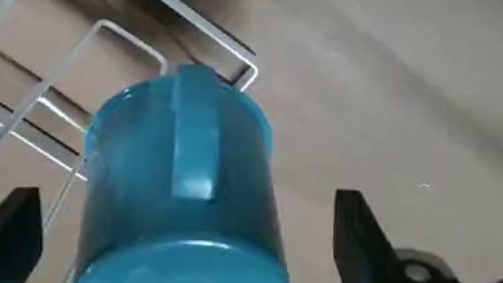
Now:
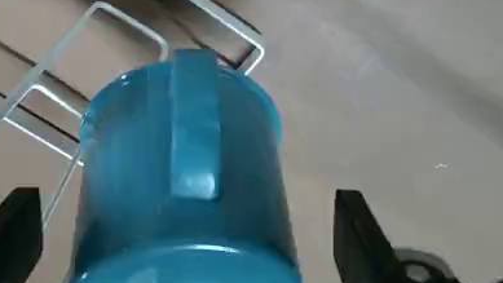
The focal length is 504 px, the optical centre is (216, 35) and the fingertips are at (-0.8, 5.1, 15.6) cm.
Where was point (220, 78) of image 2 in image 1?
[218, 91]
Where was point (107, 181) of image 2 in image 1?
[112, 184]
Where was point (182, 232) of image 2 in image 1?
[182, 228]
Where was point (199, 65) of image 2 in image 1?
[199, 79]
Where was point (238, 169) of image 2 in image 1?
[233, 176]
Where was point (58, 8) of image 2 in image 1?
[65, 25]
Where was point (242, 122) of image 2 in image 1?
[237, 133]
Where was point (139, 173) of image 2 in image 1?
[142, 176]
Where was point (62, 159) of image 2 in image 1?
[62, 170]
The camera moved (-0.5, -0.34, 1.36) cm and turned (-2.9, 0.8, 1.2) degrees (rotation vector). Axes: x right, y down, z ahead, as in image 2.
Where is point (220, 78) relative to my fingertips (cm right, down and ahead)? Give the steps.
Same point in image 1: (218, 91)
Lens distortion: small
Corrected for the turn = (218, 91) rotated by (2.9, -0.8, -1.2) degrees = (212, 65)
Shift in y = 65 - 78 = -13 px
Pixels from centre = 65 - 35 = 30 px
Depth = (focal length × move down - pixels from centre × move ahead) / shift = (504 × (-0.34) - 30 × 1.36) / (-13) = (-171.36 - 40.8) / (-13) = -212.16 / (-13) = 16.3 cm
Right of the camera = (x - centre x) × depth / focal length = (220 - 216) × 16.3 / 504 = 0.1 cm
Down from the camera = (y - centre y) × depth / focal length = (78 - 35) × 16.3 / 504 = 1.4 cm
Offset = (right, down, depth) - fingertips = (0.1, 1.4, 16.3) - (-0.8, 5.1, 15.6) = (0.9, -3.7, 0.7) cm
If I closed now, would that point be between the fingertips? no
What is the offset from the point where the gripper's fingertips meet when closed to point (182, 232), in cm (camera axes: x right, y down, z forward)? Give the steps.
Same point in image 1: (182, 228)
Lens distortion: small
Corrected for the turn = (182, 228) rotated by (2.9, -0.8, -1.2) degrees = (179, 200)
Shift in y = 200 - 232 = -32 px
Pixels from centre = 200 - 35 = 165 px
Depth = (focal length × move down - pixels from centre × move ahead) / shift = (504 × (-0.34) - 165 × 1.36) / (-32) = (-171.36 - 224.4) / (-32) = -395.76 / (-32) = 12.4 cm
Right of the camera = (x - centre x) × depth / focal length = (182 - 216) × 12.4 / 504 = -0.8 cm
Down from the camera = (y - centre y) × depth / focal length = (232 - 35) × 12.4 / 504 = 4.8 cm
Offset = (right, down, depth) - fingertips = (-0.8, 4.8, 12.4) - (-0.8, 5.1, 15.6) = (0.0, -0.3, -3.2) cm
If I closed now, would that point be between the fingertips? maybe
